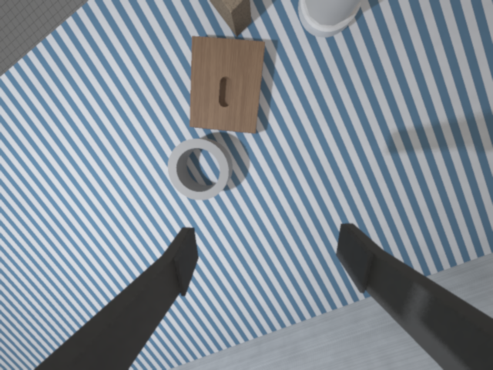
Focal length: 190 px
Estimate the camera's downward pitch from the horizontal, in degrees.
76 deg
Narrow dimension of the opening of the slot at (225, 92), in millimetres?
19 millimeters
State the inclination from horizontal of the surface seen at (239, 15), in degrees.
90 deg
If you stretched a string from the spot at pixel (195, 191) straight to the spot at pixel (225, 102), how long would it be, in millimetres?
162 millimeters
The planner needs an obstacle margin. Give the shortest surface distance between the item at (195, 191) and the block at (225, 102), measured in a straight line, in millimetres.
18 millimeters
